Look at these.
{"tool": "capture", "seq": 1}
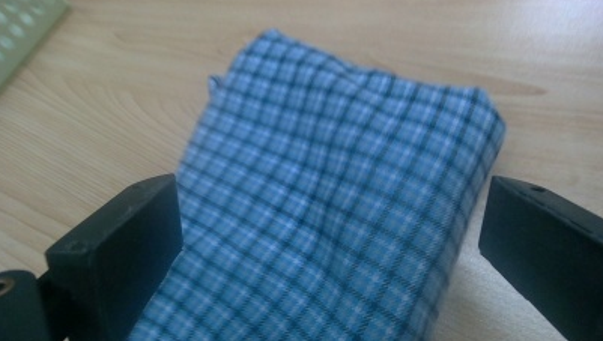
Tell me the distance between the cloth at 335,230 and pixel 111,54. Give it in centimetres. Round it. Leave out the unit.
27
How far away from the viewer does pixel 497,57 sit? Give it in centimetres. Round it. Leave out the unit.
17
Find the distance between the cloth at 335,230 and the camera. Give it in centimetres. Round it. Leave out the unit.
12
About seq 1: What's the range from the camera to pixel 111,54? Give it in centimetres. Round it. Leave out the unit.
28
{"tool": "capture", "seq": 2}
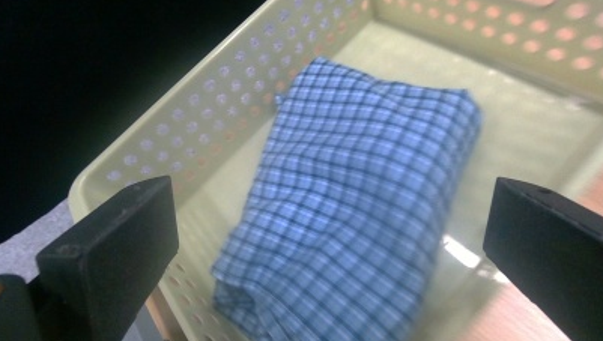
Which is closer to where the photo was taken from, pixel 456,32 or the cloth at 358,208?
cloth at 358,208
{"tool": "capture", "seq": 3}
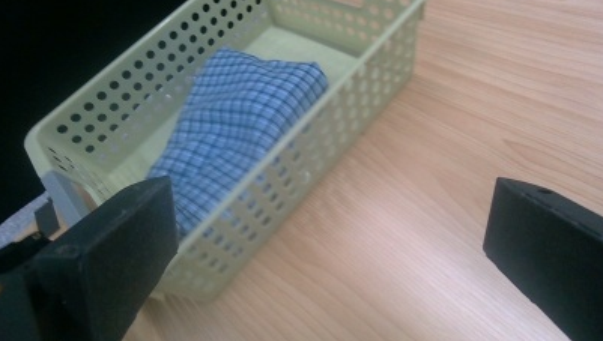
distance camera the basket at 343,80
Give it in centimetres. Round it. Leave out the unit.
21
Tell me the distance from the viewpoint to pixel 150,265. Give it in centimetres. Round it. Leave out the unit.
8
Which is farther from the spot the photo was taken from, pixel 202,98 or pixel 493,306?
pixel 202,98
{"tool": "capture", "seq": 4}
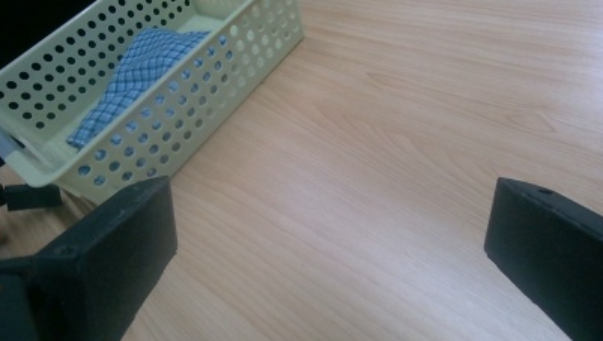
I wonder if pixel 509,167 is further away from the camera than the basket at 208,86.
No
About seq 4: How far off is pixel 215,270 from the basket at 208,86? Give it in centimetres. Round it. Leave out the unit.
16
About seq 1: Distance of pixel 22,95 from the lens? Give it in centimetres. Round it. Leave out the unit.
30
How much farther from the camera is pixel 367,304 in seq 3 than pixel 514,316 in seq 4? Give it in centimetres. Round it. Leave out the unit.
4
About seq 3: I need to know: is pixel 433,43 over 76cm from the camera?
No
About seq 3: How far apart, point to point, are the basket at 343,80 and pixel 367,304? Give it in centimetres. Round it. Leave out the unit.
15
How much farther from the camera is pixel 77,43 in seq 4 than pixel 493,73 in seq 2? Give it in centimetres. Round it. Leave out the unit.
13
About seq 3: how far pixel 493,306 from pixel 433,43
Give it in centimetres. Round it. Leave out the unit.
24
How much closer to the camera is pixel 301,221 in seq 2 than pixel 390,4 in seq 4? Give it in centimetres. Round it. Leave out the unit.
17
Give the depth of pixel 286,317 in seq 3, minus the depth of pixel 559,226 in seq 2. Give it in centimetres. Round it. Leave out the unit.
16
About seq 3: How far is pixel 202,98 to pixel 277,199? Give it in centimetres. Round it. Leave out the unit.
14
